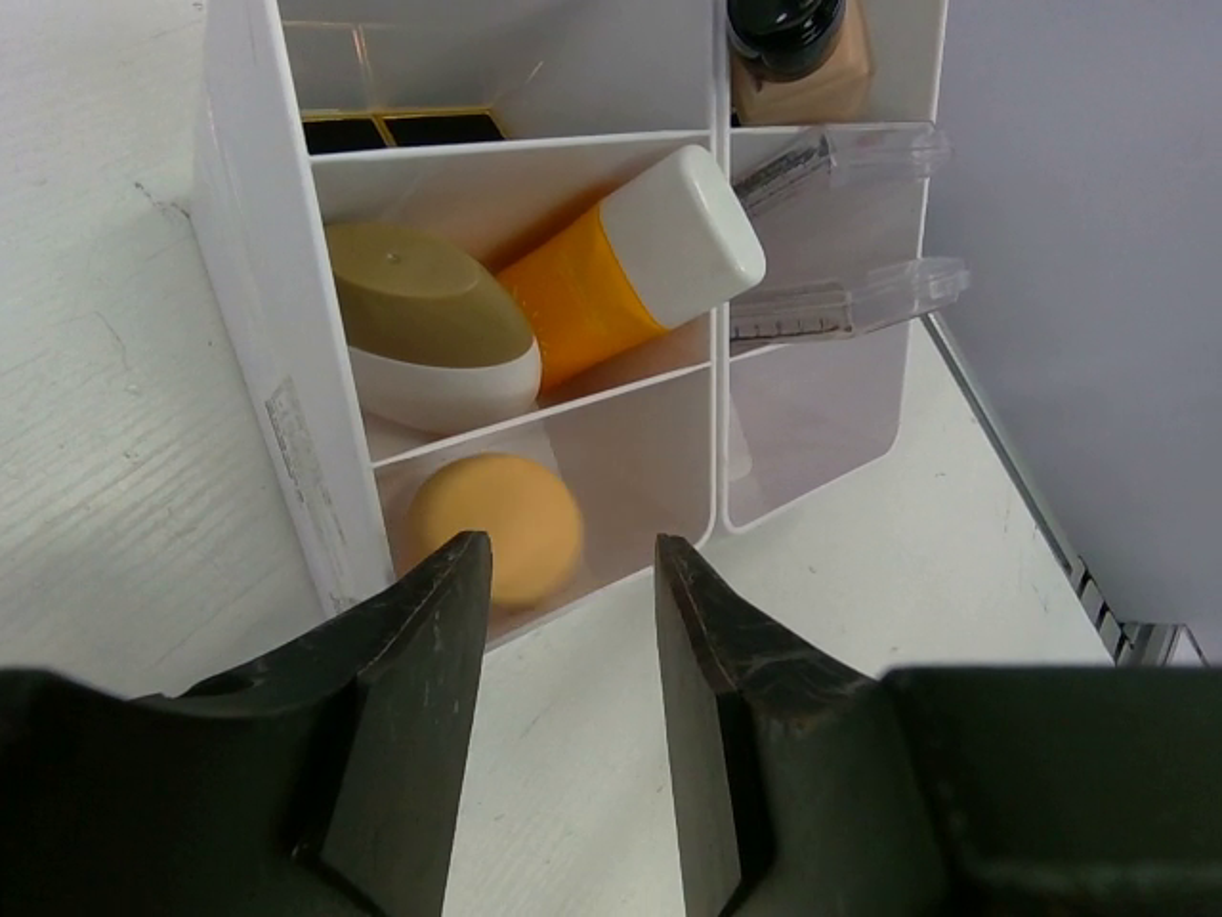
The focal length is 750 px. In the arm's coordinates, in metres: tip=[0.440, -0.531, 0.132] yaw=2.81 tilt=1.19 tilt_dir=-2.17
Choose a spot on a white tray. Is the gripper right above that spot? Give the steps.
White tray: pixel (260, 363)
Where the gripper would land: (396, 580)
Gap right in the image ~ -0.051 m
Gap up in the image ~ 0.049 m
Image right, in the arm's axes = (cos(yaw), sin(yaw)) = (cos(2.81), sin(2.81)) = (-0.946, 0.326)
Image up, in the arm's axes = (-sin(yaw), cos(yaw)) = (-0.326, -0.946)
Move = gap right * image right + gap up * image up = -0.051 * (-0.946, 0.326) + 0.049 * (-0.326, -0.946) = (0.032, -0.063) m
New position = tip + move = (0.440, -0.531) + (0.032, -0.063) = (0.472, -0.594) m
Length of the move = sqrt(0.032**2 + (-0.063)**2) = 0.071 m
Lined up (within 0.02 m)? 0.071 >= 0.02, so no
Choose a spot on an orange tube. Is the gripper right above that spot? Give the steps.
Orange tube: pixel (631, 268)
Where the gripper would land: (396, 580)
Gap right in the image ~ 0.018 m
Gap up in the image ~ 0.068 m
Image right, in the arm's axes = (cos(yaw), sin(yaw)) = (cos(2.81), sin(2.81)) = (-0.946, 0.326)
Image up, in the arm's axes = (-sin(yaw), cos(yaw)) = (-0.326, -0.946)
Move = gap right * image right + gap up * image up = 0.018 * (-0.946, 0.326) + 0.068 * (-0.326, -0.946) = (-0.039, -0.058) m
New position = tip + move = (0.440, -0.531) + (-0.039, -0.058) = (0.401, -0.589) m
Length of the move = sqrt((-0.039)**2 + (-0.058)**2) = 0.070 m
Lined up (within 0.02 m)? 0.070 >= 0.02, so no
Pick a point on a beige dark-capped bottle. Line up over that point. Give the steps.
Beige dark-capped bottle: pixel (793, 39)
Where the gripper would land: (396, 580)
Gap right in the image ~ 0.022 m
Gap up in the image ~ 0.098 m
Image right, in the arm's axes = (cos(yaw), sin(yaw)) = (cos(2.81), sin(2.81)) = (-0.946, 0.326)
Image up, in the arm's axes = (-sin(yaw), cos(yaw)) = (-0.326, -0.946)
Move = gap right * image right + gap up * image up = 0.022 * (-0.946, 0.326) + 0.098 * (-0.326, -0.946) = (-0.053, -0.086) m
New position = tip + move = (0.440, -0.531) + (-0.053, -0.086) = (0.387, -0.617) m
Length of the move = sqrt((-0.053)**2 + (-0.086)**2) = 0.101 m
Lined up before moving (within 0.02 m)? 0.101 >= 0.02, so no
